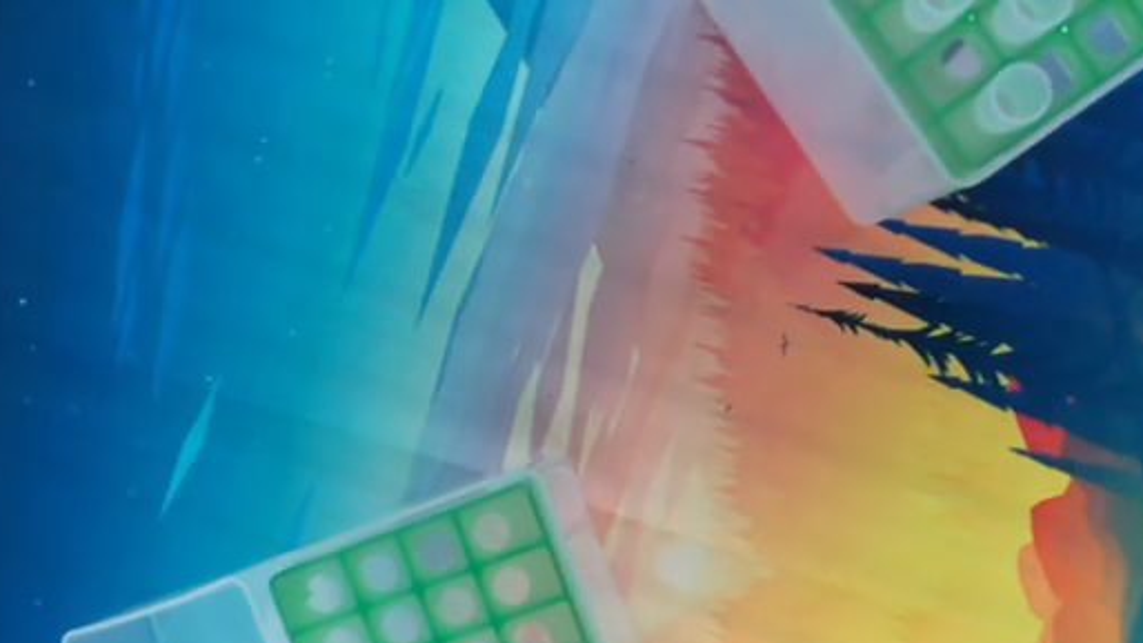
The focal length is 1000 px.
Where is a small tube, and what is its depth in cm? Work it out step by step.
Location: (1017, 96)
Edges: (1001, 75), (1025, 125)
Size in the image = sqrt((1025 - 1001)**2 + (125 - 75)**2) = 55 px
Physical size ~ 1.5 cm
Depth = focal length * physical size / size in the image = 1000 * 1.5 / 55 = 27.3 cm
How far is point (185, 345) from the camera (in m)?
0.435
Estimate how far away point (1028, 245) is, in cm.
40.5
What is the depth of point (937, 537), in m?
0.414
